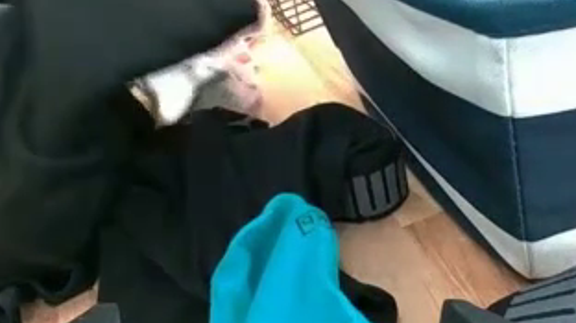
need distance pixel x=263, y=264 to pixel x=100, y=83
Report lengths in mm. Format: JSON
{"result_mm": 106}

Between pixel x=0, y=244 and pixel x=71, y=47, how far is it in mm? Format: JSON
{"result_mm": 127}

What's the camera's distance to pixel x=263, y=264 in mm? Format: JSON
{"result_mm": 255}

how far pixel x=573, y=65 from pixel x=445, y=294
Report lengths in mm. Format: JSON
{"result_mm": 121}

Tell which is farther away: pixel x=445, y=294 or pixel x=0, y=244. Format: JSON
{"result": "pixel x=0, y=244"}

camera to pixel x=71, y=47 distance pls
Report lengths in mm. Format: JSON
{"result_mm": 258}

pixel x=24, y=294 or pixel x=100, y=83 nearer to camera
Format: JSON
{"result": "pixel x=100, y=83"}

